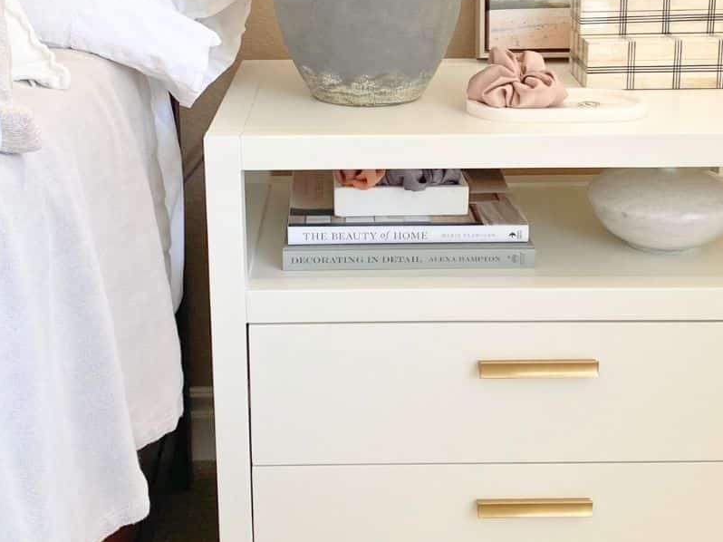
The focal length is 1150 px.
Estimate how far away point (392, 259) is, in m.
1.24
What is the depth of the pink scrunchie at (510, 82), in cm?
123.9
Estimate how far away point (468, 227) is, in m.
1.24
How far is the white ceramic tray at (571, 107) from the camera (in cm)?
119.8
